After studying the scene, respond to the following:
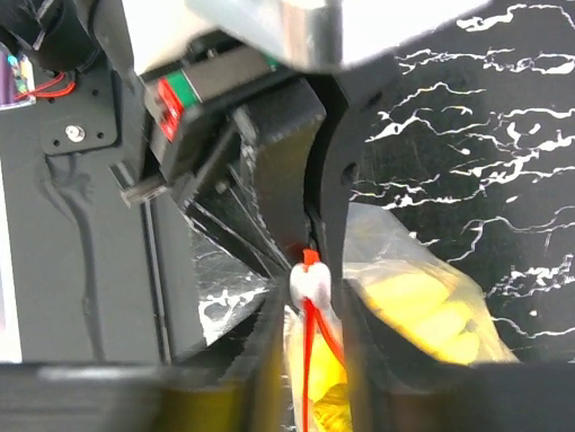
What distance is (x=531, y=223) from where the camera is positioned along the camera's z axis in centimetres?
38.0

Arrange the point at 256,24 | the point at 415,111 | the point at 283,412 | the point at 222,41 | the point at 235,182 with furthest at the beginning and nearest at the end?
the point at 415,111, the point at 283,412, the point at 235,182, the point at 222,41, the point at 256,24

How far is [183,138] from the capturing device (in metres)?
0.109

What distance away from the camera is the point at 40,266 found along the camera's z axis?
403 millimetres

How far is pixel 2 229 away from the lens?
0.409 meters

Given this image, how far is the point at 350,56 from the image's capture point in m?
0.066

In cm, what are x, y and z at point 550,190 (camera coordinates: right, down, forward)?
(23.8, -2.4, 38.3)

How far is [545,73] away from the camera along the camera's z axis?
0.395 m

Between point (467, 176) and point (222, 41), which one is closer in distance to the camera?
point (222, 41)

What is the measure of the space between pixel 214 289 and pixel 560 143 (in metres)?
0.340

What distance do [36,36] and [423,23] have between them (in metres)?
0.352

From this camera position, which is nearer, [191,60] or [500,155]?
[191,60]

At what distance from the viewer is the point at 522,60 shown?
39.8cm

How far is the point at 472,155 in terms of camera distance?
0.391 metres

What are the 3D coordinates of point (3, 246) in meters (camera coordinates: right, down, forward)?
(-0.253, 0.028, 0.408)

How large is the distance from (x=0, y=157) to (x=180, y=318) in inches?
8.67

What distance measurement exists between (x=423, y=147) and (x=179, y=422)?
15.21 inches

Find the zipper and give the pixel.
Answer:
[307, 378]
